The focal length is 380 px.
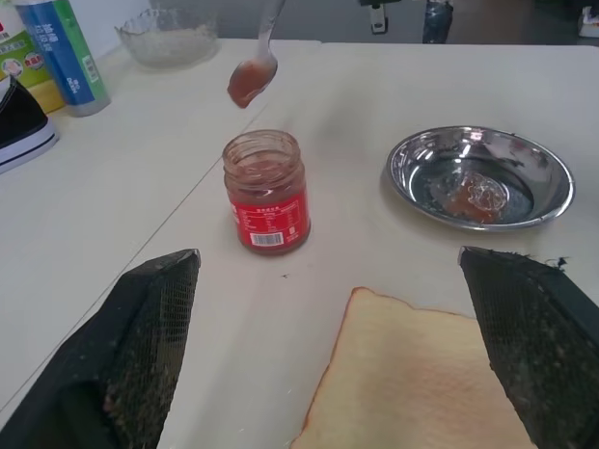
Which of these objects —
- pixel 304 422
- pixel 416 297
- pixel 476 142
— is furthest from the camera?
pixel 476 142

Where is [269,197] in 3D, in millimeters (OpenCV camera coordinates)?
(-20, -18, 253)

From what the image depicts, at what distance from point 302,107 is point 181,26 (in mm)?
376

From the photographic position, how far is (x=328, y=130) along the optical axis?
42.3 centimetres

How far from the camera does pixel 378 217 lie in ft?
1.015

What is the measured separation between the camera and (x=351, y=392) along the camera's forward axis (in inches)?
7.79

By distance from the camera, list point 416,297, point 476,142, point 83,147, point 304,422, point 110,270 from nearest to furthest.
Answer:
point 304,422 < point 416,297 < point 110,270 < point 476,142 < point 83,147

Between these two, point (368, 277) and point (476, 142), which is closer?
point (368, 277)

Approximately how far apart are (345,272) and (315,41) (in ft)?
1.675

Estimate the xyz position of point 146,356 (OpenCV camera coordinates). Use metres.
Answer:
(-0.027, 0.023, 0.066)

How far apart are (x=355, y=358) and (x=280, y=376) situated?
1.75 inches

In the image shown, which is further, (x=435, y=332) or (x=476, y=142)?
(x=476, y=142)

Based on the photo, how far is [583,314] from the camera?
62 mm

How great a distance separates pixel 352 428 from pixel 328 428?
0.039ft

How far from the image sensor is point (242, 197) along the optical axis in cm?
25.2

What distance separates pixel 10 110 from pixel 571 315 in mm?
539

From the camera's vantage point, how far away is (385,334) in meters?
0.219

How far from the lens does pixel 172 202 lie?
1.151 ft

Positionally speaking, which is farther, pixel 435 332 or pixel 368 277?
pixel 368 277

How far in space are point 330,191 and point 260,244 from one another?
0.093 metres

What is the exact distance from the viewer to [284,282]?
269mm

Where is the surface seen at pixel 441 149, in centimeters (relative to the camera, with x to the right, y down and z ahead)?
(13.0, -6.8, 34.9)

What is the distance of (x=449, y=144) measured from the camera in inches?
13.78
